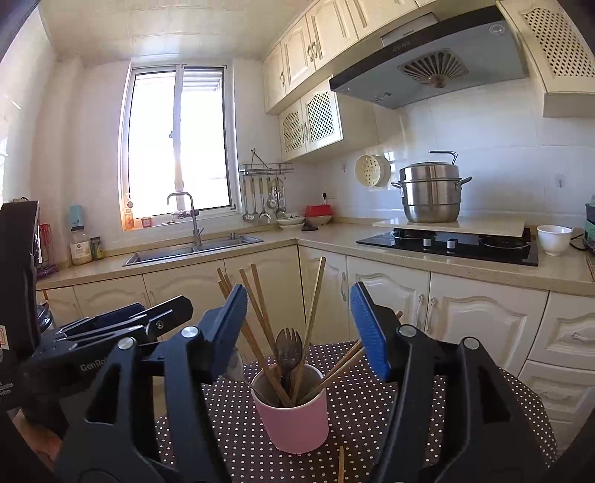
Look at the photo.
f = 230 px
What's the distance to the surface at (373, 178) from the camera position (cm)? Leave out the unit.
144.0
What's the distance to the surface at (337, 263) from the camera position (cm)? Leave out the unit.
104.1
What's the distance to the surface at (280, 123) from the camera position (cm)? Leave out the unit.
181.8
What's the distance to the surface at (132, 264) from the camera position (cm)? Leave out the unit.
93.8
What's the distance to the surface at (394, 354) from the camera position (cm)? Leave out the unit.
6.9
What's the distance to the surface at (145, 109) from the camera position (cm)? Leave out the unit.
135.7
